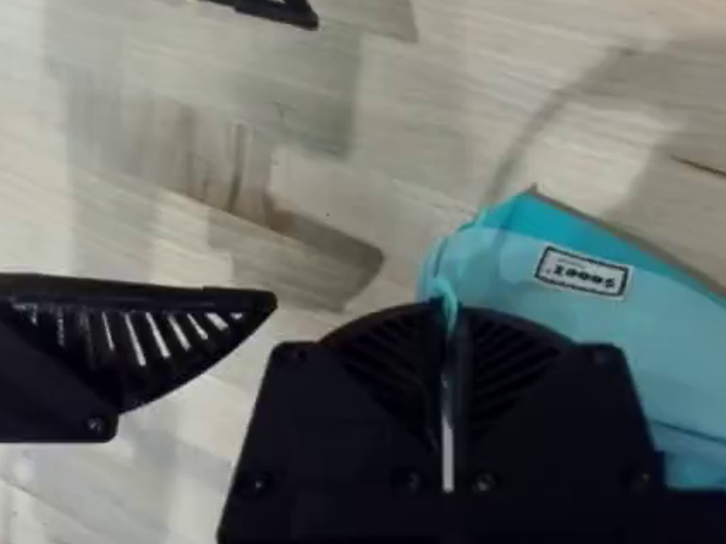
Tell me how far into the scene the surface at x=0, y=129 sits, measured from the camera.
38.5 centimetres.
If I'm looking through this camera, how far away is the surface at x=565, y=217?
24.5 centimetres.
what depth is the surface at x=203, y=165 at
33.3 centimetres.
